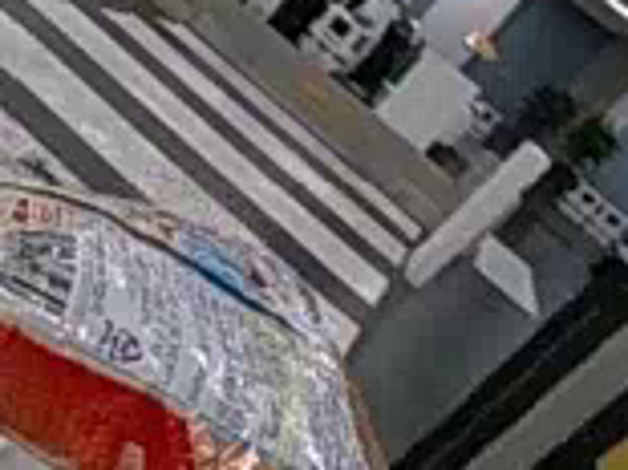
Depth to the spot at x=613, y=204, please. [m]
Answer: The distance between the lens and the spot at x=613, y=204 is 14.15 metres.
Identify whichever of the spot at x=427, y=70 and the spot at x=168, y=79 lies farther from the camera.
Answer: Ranking the spot at x=427, y=70 and the spot at x=168, y=79 by depth, the farther comes out as the spot at x=427, y=70.
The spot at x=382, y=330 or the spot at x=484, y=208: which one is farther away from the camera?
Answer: Between the spot at x=484, y=208 and the spot at x=382, y=330, the one that lies farther from the camera is the spot at x=484, y=208.
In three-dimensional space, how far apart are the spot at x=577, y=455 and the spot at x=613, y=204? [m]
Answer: Measured in 3D, the distance from the spot at x=577, y=455 to the spot at x=613, y=204 is 13.40 metres.
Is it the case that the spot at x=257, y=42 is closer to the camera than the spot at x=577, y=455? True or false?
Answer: False.
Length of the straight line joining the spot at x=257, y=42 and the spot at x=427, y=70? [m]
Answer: The 3D distance between the spot at x=257, y=42 and the spot at x=427, y=70 comes to 1.97 metres.
